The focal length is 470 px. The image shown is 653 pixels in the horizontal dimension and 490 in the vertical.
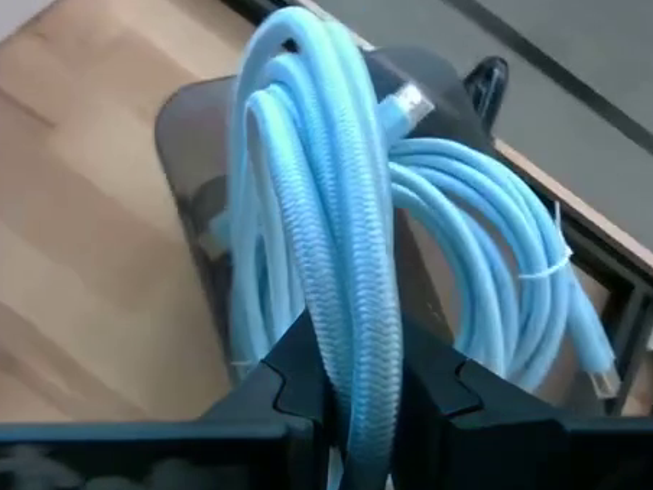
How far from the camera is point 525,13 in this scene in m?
1.693

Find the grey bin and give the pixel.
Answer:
(194, 205)

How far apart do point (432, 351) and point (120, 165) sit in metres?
0.229

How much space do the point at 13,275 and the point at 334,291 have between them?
222 millimetres

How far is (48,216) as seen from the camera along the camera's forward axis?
0.795 feet

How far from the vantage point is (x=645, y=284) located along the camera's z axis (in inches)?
12.00

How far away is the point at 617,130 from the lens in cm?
168.6

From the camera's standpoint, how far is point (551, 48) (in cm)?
169.2

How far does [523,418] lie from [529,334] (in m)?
0.145

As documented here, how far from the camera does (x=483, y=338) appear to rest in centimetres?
18.7

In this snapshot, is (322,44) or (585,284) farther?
(585,284)

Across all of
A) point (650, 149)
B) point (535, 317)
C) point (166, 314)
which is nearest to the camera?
point (535, 317)

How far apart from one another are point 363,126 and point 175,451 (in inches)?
2.43

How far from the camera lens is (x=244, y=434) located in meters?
0.035

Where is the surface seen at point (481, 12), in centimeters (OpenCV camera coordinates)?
(54.2, -81.2, 166.3)

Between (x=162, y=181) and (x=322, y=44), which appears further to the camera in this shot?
(x=162, y=181)

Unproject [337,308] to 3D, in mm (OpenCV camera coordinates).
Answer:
(2, 10, 76)

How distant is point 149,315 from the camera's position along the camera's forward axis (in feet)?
0.801
